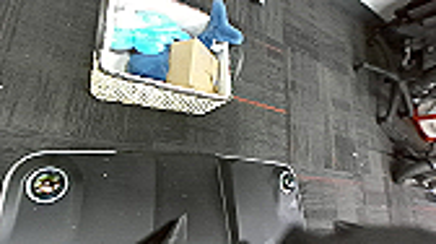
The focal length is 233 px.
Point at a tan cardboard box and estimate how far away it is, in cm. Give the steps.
Location: (193, 63)
Edges: (191, 87), (196, 41)
Apparent size = √((196 - 191)² + (87 - 41)²) = 46 px
True size ≈ 13.4 cm
Distance from the camera = focal length × true size / apparent size = 233 × 13.4 / 46 = 67.9 cm
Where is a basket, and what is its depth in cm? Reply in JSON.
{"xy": [156, 63], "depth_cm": 64.7}
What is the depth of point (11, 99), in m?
0.578
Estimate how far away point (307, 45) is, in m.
1.341
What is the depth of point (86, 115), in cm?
66.4
